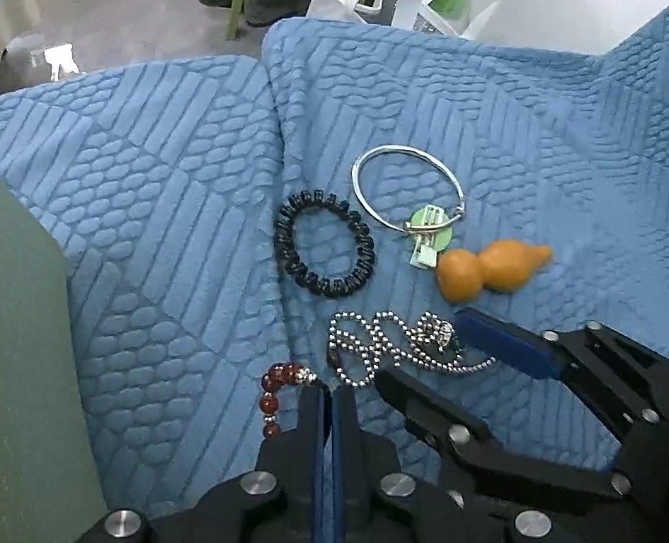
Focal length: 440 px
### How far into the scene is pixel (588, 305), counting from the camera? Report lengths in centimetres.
roughly 25.9 centimeters

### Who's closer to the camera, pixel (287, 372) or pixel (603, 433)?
pixel (287, 372)

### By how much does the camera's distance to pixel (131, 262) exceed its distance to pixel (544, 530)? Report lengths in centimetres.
roughly 13.6 centimeters

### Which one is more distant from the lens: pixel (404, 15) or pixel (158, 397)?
pixel (404, 15)

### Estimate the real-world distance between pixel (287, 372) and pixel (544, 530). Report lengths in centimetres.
roughly 13.9 centimeters

